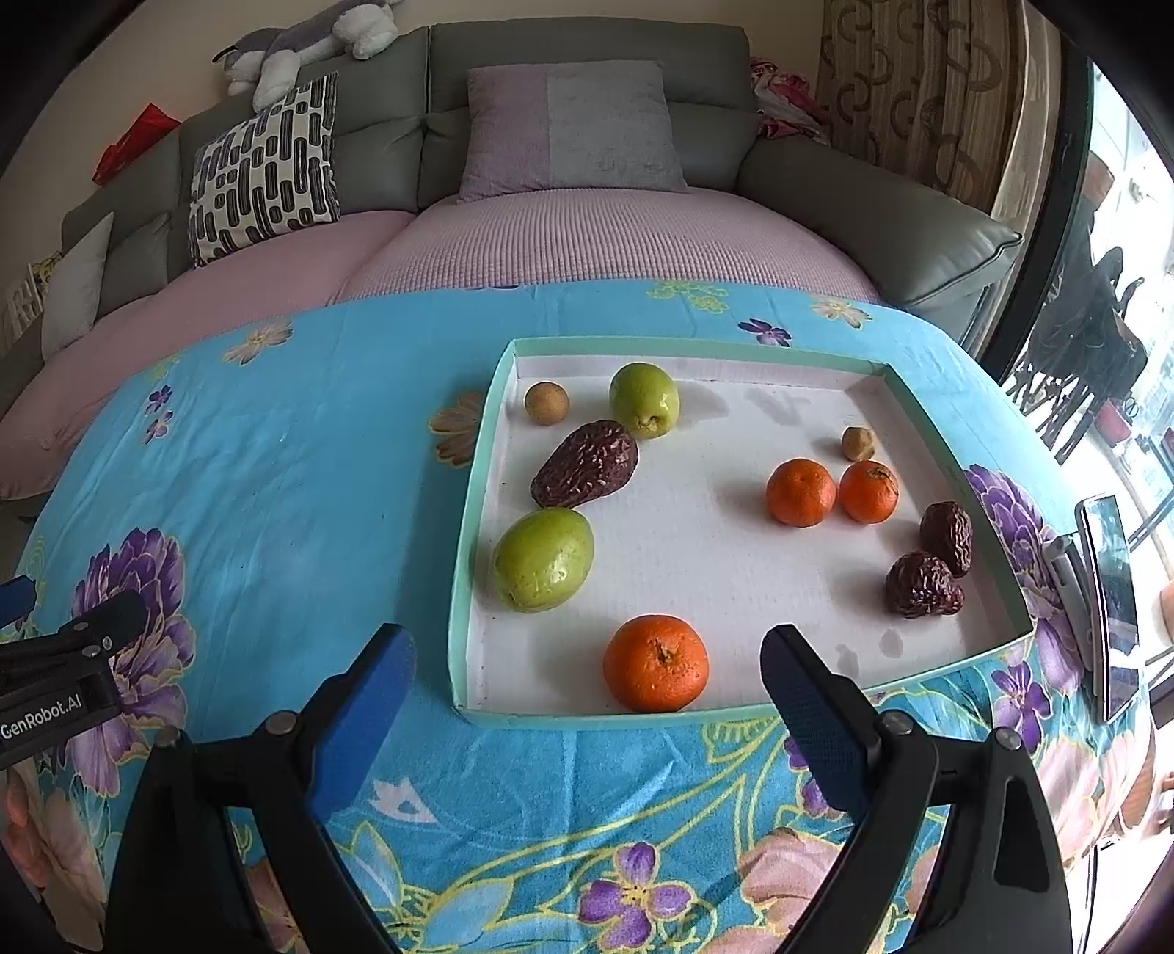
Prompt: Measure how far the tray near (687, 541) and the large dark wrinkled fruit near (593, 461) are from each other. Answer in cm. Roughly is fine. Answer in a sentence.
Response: As the crow flies, the tray near (687, 541) to the large dark wrinkled fruit near (593, 461) is 6 cm.

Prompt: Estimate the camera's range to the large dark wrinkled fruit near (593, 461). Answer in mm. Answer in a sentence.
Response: In this image, the depth of the large dark wrinkled fruit near (593, 461) is roughly 212 mm.

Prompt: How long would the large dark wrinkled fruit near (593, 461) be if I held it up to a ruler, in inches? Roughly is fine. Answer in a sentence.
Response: The length of the large dark wrinkled fruit near (593, 461) is about 2 in.

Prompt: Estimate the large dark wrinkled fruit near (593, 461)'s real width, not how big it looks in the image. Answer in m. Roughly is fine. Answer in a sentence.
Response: The width of the large dark wrinkled fruit near (593, 461) is 0.03 m.

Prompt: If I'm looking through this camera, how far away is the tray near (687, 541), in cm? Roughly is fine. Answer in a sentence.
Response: Along the camera's viewing axis, the tray near (687, 541) is 22 cm out.

